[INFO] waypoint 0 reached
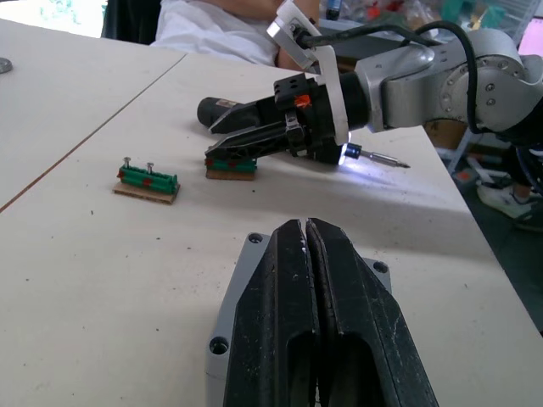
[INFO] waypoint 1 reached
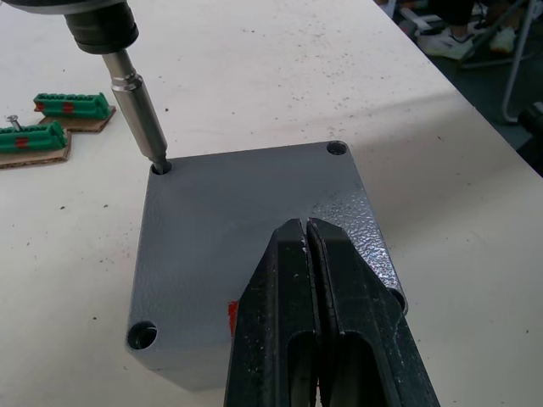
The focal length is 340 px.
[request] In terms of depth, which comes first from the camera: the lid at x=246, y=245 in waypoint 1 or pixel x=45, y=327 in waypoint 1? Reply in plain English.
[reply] The lid at x=246, y=245 in waypoint 1 is nearer the lens.
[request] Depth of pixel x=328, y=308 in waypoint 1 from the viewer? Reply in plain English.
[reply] Looks like 0.062 m.
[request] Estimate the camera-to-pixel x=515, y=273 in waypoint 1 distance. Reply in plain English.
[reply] The depth is 0.155 m.
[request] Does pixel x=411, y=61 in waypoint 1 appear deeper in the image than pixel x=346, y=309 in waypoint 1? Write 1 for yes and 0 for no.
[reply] 1
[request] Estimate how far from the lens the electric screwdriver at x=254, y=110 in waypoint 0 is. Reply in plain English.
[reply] Approximately 0.318 m.
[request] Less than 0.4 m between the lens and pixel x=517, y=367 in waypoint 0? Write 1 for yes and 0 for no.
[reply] 1
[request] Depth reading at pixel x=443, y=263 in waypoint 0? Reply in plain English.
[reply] I'd say 0.265 m.
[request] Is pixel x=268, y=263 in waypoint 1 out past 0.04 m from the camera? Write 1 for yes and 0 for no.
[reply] 1
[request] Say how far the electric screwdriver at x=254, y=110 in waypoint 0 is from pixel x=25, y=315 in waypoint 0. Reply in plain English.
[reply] Around 0.235 m.
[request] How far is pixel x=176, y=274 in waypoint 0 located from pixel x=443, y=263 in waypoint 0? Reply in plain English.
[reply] 0.205 m or so.
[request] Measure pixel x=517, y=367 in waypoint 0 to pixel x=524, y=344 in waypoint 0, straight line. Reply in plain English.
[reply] roughly 0.023 m
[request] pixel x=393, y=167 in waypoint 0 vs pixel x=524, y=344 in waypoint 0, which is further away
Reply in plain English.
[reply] Pixel x=393, y=167 in waypoint 0 is the farther one.
